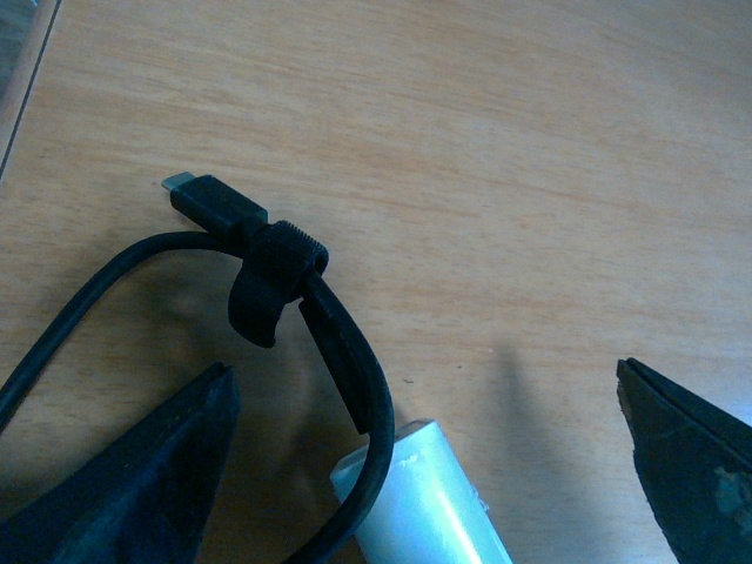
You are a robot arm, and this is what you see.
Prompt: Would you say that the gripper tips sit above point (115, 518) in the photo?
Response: Yes.

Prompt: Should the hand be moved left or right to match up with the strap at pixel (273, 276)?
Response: Left.

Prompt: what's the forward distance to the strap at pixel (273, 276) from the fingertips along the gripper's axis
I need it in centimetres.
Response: 0.9 cm.

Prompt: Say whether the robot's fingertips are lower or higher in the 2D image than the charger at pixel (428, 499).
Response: Higher.

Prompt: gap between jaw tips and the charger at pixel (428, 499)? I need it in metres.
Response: 0.025 m.

